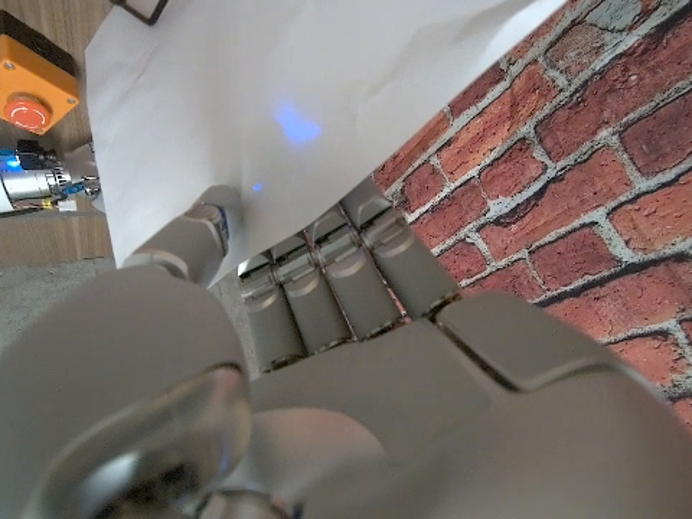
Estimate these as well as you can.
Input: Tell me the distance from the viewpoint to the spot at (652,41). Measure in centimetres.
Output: 37.8 cm
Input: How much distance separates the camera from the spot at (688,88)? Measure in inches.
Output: 14.4 in
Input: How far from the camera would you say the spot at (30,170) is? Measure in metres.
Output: 0.362 m
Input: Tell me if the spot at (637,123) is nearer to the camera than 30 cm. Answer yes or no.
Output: no
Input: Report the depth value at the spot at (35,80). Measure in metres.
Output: 0.300 m
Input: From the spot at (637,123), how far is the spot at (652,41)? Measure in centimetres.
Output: 7.5 cm
